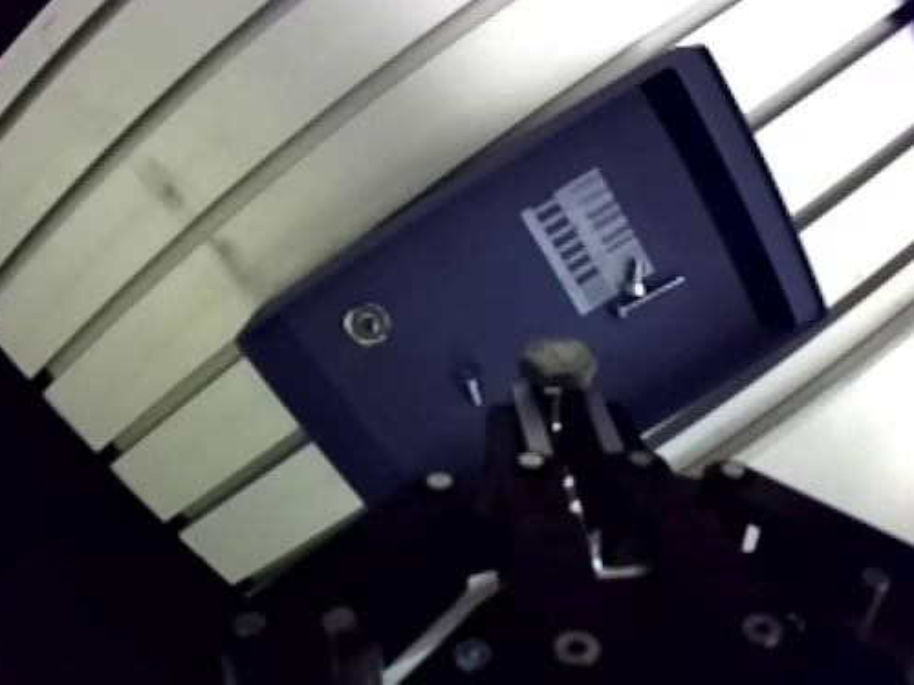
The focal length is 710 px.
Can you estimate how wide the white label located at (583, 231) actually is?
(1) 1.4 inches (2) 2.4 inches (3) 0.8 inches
(1)
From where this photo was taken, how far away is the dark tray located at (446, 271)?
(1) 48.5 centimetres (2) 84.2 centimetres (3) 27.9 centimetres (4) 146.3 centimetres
(3)
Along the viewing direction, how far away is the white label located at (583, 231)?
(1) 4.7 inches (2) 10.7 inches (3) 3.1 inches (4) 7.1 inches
(2)
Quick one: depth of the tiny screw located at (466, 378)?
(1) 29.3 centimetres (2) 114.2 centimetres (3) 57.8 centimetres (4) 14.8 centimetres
(1)
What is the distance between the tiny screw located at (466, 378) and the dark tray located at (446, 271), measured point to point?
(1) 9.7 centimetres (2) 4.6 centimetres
(2)
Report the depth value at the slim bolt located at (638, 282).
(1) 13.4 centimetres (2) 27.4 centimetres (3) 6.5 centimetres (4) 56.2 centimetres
(2)
